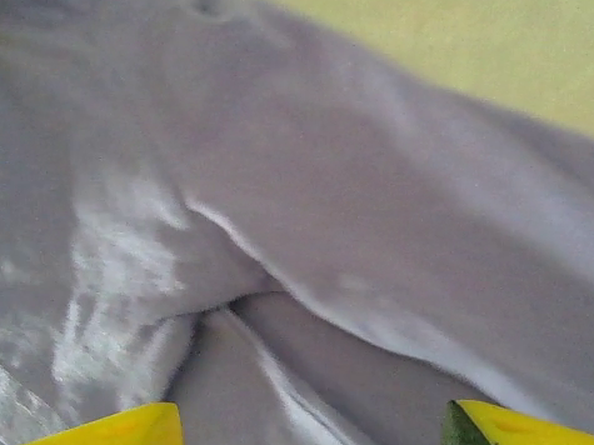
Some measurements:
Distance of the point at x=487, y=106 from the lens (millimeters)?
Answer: About 195 mm
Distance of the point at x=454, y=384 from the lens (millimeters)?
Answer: About 164 mm
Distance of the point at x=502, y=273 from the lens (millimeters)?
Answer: About 172 mm
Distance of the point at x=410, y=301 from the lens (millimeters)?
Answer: About 177 mm
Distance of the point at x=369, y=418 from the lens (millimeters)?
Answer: About 167 mm
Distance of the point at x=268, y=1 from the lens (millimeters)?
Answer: About 243 mm
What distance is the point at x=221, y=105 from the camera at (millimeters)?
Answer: About 229 mm
